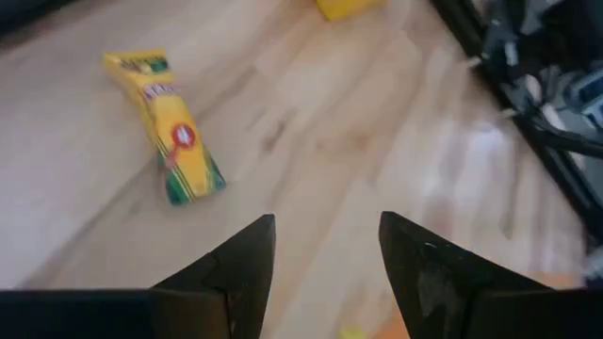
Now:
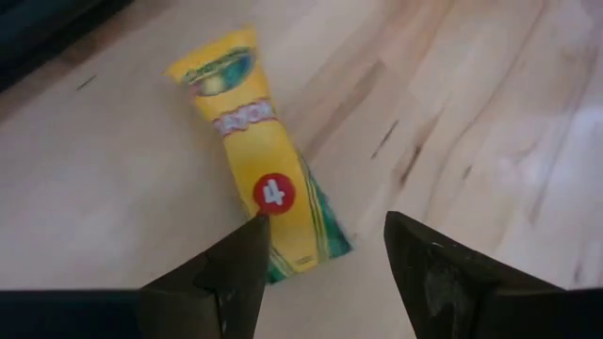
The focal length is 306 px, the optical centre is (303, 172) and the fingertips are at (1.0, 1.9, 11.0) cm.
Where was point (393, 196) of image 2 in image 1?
[261, 156]
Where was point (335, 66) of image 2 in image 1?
[221, 66]
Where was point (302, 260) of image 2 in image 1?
[198, 185]
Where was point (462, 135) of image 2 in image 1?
[316, 122]
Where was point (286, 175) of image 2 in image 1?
[190, 127]
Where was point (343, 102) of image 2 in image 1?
[225, 90]
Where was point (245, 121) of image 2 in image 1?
[160, 93]
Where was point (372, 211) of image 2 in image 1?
[245, 165]
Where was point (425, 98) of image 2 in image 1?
[287, 95]
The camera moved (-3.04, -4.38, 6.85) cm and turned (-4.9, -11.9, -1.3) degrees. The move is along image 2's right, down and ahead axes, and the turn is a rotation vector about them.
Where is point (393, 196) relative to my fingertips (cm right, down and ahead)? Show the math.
Match in image 1: (261, 156)
Lens distortion: small
Corrected for the turn = (261, 156) rotated by (4.9, 11.9, 1.3) degrees = (325, 129)
Parallax in x = 325 - 393 = -68 px
Pixels from centre = 325 - 303 = 22 px
Depth = (focal length * move right - pixels from centre * move ahead) / parallax = (306 * (-3.04) - 22 * 6.85) / (-68) = (-930.24 - 150.7) / (-68) = -1080.94 / (-68) = 15.9 cm
Right of the camera = (x - centre x) * depth / focal length = (393 - 303) * 15.9 / 306 = 4.7 cm
Down from the camera = (y - centre y) * depth / focal length = (196 - 172) * 15.9 / 306 = 1.2 cm
Offset = (right, down, depth) - fingertips = (4.7, 1.2, 15.9) - (1.0, 1.9, 11.0) = (3.7, -0.7, 4.9) cm
If I closed now, would that point be between the fingertips? no
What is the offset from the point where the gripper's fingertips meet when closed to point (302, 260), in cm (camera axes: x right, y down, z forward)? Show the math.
Match in image 1: (198, 185)
Lens distortion: small
Corrected for the turn = (198, 185) rotated by (4.9, 11.9, 1.3) degrees = (265, 157)
Parallax in y = 157 - 260 = -103 px
Pixels from centre = 157 - 172 = -15 px
Depth = (focal length * move down - pixels from centre * move ahead) / parallax = (306 * (-4.38) - (-15) * 6.85) / (-103) = (-1340.28 - (-102.75)) / (-103) = -1237.53 / (-103) = 12.0 cm
Right of the camera = (x - centre x) * depth / focal length = (302 - 303) * 12.0 / 306 = 0.0 cm
Down from the camera = (y - centre y) * depth / focal length = (260 - 172) * 12.0 / 306 = 3.5 cm
Offset = (right, down, depth) - fingertips = (0.0, 3.5, 12.0) - (1.0, 1.9, 11.0) = (-1.0, 1.6, 1.0) cm
If I closed now, would that point be between the fingertips? maybe
